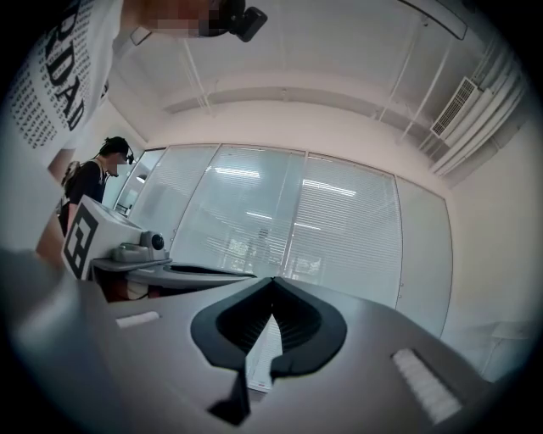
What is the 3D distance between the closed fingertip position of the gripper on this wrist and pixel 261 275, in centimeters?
98.7

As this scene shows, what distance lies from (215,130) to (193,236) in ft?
4.925

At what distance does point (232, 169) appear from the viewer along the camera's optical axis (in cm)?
133.3

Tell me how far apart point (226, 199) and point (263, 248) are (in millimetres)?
603

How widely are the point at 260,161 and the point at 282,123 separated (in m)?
0.725

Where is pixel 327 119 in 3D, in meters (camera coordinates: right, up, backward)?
(0.810, 1.393, -1.520)

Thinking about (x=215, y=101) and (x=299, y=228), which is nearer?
(x=299, y=228)

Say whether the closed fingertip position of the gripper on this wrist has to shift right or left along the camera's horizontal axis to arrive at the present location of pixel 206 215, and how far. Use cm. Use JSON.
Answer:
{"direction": "left", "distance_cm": 63.7}

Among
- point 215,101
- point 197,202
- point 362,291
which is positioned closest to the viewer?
point 362,291

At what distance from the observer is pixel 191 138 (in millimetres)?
1575

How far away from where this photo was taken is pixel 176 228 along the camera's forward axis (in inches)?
45.29

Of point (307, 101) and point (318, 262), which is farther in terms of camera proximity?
point (307, 101)

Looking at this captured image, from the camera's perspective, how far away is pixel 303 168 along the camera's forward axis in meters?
1.287

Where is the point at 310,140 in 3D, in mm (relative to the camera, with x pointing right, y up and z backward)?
(468, 900, -1383)

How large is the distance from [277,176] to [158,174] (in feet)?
5.513

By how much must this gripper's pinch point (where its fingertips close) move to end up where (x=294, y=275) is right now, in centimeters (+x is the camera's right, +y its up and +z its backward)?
(19.0, -43.4, -86.3)

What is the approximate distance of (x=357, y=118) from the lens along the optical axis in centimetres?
153.0

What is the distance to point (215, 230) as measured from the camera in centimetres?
112.9

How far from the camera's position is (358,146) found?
1331 millimetres

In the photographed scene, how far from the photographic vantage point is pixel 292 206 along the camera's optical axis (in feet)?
3.804

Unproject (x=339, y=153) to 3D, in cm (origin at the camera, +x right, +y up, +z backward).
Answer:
(78.7, 72.0, -130.5)

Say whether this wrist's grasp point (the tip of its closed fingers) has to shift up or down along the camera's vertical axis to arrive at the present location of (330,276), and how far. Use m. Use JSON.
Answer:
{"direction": "down", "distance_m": 0.457}

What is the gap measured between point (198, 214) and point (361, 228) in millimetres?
1583

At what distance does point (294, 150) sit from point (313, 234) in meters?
0.952

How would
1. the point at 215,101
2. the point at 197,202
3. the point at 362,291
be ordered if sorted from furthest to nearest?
the point at 215,101 > the point at 197,202 > the point at 362,291

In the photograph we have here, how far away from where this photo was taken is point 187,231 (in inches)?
44.71

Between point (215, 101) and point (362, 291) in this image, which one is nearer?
point (362, 291)
